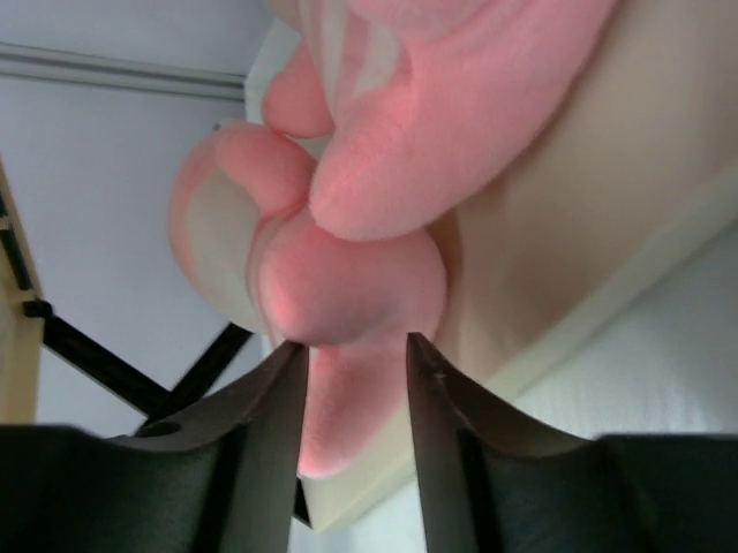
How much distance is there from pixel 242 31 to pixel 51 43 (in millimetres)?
226

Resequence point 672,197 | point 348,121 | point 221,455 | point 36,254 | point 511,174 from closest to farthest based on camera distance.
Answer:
point 221,455 < point 672,197 < point 348,121 < point 511,174 < point 36,254

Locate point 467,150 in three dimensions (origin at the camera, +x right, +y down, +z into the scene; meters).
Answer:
(0.026, -0.034, 0.119)

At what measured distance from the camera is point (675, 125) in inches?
3.84

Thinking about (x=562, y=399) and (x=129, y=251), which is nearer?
(x=562, y=399)

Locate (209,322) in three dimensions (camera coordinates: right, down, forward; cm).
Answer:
(-22.4, 5.8, 63.3)

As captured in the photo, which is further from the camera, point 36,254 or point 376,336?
point 36,254

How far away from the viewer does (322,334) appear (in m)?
0.142

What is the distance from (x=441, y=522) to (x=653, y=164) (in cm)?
9.1

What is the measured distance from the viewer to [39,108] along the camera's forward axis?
0.552 m

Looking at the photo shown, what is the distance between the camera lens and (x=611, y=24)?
0.360 feet

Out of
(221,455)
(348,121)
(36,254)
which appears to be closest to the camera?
(221,455)

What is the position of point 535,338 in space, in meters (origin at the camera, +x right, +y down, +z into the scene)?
(0.051, 0.018, 0.138)

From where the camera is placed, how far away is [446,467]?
3.11 inches

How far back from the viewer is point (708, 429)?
11.4 centimetres

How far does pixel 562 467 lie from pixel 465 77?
9.3cm

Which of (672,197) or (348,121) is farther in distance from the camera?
(348,121)

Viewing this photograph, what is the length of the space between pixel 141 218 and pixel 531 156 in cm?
58.2

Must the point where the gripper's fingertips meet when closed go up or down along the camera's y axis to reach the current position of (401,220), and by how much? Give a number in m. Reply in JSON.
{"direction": "up", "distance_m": 0.037}

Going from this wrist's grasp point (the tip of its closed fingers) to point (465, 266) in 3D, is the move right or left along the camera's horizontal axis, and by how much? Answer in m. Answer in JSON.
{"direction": "right", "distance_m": 0.039}

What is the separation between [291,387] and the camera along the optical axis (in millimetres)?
110

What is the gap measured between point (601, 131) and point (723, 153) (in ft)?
0.097

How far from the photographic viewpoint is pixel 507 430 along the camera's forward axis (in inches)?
2.87

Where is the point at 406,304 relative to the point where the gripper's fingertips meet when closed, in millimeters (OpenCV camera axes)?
(16, -12, 5)

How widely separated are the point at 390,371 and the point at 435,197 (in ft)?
0.226

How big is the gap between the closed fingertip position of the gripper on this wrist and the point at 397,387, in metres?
0.032

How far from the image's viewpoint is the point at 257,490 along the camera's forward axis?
7.5 cm
